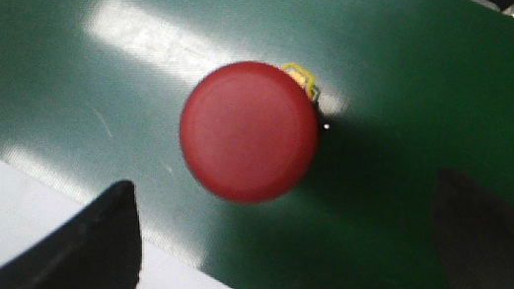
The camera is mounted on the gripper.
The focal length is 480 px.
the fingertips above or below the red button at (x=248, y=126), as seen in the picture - below
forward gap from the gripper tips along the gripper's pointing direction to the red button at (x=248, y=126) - 1.0 centimeters
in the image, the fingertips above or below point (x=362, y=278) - above
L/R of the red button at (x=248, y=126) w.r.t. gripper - left
